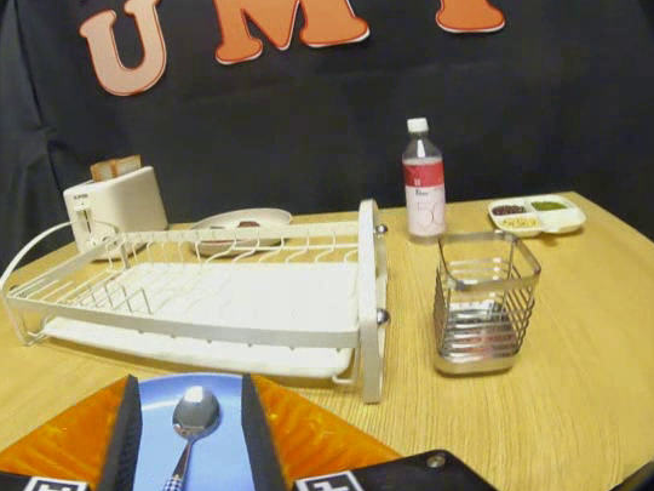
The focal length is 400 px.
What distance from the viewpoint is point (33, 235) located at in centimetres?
93.0

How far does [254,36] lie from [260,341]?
776 mm

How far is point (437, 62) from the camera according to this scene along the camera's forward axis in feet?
2.39

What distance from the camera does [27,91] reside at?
847mm

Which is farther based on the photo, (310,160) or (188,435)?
(310,160)

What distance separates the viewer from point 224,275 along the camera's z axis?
0.53 m

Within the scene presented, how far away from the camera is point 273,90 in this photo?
31.92 inches

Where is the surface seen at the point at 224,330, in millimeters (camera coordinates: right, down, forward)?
(-72, 72, 279)

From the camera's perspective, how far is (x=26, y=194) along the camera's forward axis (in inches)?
35.33

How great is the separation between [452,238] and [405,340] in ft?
0.39

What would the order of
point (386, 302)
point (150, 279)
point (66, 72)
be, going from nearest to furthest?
1. point (386, 302)
2. point (150, 279)
3. point (66, 72)

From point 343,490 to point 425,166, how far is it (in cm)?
52.1

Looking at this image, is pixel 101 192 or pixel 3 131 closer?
pixel 101 192

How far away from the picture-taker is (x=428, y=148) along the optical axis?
0.55 metres

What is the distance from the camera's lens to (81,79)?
856 millimetres

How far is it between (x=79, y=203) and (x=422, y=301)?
0.58 m

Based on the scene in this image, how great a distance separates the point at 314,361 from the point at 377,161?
0.63 meters

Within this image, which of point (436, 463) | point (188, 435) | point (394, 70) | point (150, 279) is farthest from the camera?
point (394, 70)

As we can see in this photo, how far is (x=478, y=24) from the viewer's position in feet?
2.21

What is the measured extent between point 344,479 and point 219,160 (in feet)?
3.00

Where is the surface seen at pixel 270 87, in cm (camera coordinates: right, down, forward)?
(-10.4, -39.5, 80.8)

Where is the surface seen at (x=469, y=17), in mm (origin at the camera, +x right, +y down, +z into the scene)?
(354, -510, 668)
